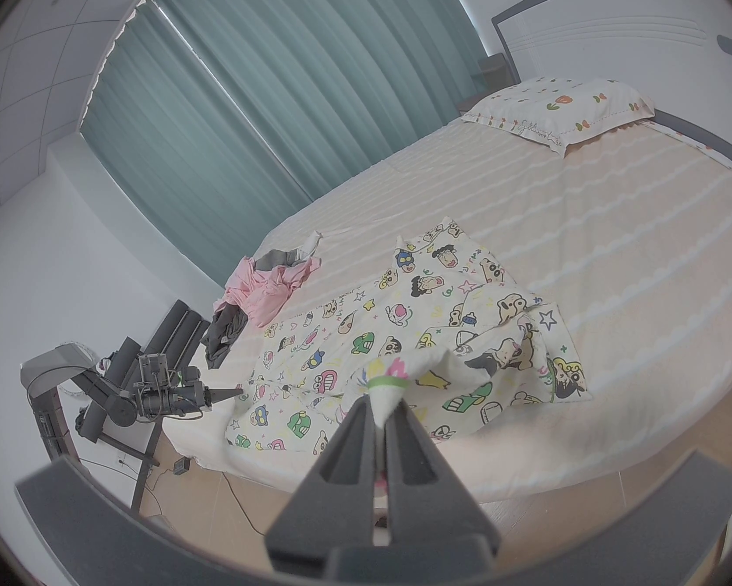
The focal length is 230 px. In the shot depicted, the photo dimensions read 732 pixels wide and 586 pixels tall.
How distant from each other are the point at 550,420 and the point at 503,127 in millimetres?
882

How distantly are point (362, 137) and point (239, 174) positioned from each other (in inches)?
40.83

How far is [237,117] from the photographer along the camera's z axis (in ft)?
4.123

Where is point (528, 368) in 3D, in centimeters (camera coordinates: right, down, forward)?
(15.5, 7.5, 18.4)

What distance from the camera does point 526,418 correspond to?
186 millimetres

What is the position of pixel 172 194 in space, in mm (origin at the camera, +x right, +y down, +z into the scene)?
(-1878, -914, 1662)

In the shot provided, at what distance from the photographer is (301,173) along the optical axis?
1573 mm

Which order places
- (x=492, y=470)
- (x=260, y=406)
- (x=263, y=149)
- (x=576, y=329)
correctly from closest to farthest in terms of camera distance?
(x=492, y=470) < (x=576, y=329) < (x=260, y=406) < (x=263, y=149)

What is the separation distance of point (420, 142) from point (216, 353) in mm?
1346

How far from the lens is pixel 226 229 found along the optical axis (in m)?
1.949

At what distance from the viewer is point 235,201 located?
5.732 feet

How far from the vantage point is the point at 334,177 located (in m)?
1.581

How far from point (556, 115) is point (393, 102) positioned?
120.7 cm

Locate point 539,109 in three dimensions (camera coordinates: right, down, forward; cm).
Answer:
(46.8, -49.0, 39.9)

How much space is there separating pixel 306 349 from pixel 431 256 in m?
0.315

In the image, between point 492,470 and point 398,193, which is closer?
point 492,470

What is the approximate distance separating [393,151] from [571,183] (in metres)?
1.383

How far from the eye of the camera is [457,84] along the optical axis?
1096mm

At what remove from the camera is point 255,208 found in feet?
5.878

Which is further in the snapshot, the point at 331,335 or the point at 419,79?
the point at 419,79

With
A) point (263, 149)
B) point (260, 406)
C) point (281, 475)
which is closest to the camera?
point (281, 475)

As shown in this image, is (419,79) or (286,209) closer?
(419,79)

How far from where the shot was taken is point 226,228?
1942 mm
